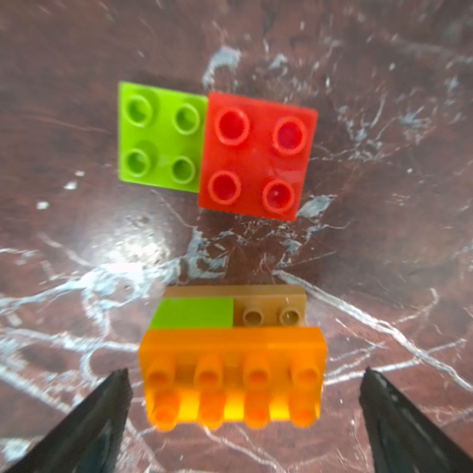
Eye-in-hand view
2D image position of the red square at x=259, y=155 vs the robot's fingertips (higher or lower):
Higher
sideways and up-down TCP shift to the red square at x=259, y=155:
Right by 0.2 inches, up by 2.8 inches
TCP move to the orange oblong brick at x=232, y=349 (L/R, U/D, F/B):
Left by 0.2 inches, up by 0.6 inches, forward by 0.0 inches
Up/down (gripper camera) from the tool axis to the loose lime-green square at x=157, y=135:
Up
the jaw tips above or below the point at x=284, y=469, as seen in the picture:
Above
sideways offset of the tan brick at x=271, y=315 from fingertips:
Right by 0.4 inches
